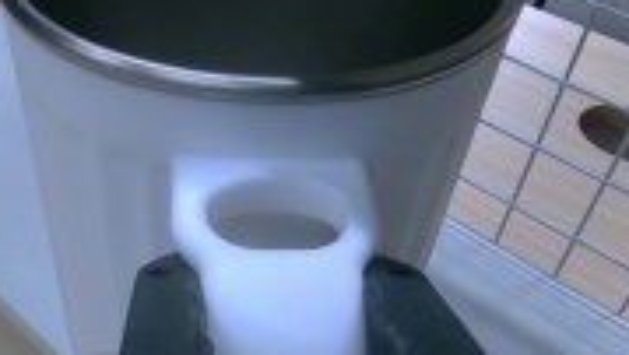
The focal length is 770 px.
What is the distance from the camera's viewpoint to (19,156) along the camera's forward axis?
31.2 centimetres

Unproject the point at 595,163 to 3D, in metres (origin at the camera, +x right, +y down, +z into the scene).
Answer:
(0.129, -0.005, 0.380)

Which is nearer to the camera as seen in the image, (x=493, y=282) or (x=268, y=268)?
(x=268, y=268)

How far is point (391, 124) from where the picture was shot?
10.1 cm

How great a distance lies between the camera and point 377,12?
0.19 metres

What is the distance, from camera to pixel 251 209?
0.330 feet

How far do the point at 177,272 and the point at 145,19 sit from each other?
110 millimetres

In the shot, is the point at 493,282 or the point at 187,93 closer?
the point at 187,93

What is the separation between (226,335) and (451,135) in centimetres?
5.2

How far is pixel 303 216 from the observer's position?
0.343 feet

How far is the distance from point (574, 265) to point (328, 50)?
171 millimetres

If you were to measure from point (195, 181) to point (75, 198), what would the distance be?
36mm

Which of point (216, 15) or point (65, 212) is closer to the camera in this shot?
point (65, 212)

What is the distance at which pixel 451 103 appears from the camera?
109 mm

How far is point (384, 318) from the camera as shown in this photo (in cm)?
8.3

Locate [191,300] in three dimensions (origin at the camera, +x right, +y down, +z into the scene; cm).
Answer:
(-1.4, 1.4, 8.4)

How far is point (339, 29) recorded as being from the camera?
0.19 metres

